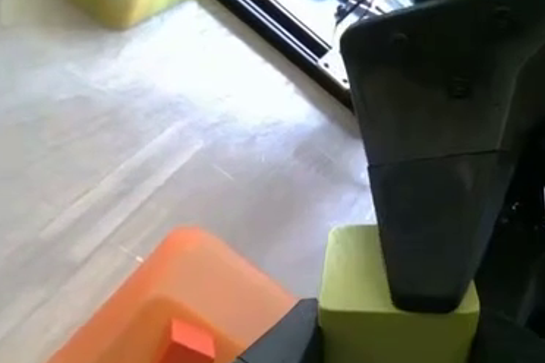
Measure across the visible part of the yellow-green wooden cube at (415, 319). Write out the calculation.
Physical size ~ 3.0 cm
Endpoints: (319, 315), (477, 323)
Apparent size = sqrt((477 - 319)**2 + (323 - 315)**2) = 158 px
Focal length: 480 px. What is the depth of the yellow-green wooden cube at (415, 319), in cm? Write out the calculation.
Depth = focal length * physical size / apparent size = 480 * 3.0 / 158 = 9.1 cm
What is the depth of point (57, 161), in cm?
34.1
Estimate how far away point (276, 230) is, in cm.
42.2
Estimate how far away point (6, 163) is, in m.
0.319
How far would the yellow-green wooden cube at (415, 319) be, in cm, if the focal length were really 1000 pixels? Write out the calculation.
Depth = focal length * physical size / apparent size = 1000 * 3.0 / 158 = 19.0 cm
